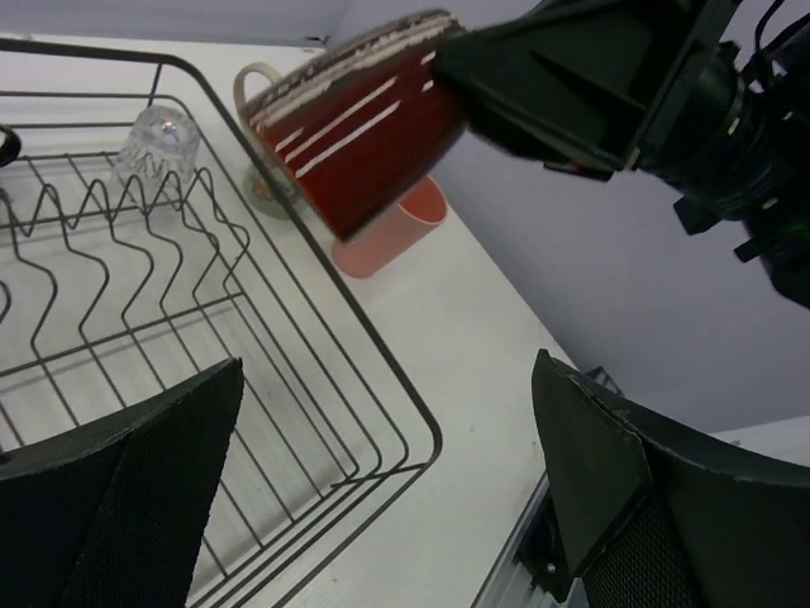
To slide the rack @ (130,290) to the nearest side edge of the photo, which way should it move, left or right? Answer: left
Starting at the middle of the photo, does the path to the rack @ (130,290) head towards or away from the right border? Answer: away from
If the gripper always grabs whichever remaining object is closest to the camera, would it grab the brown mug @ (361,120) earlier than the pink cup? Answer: yes
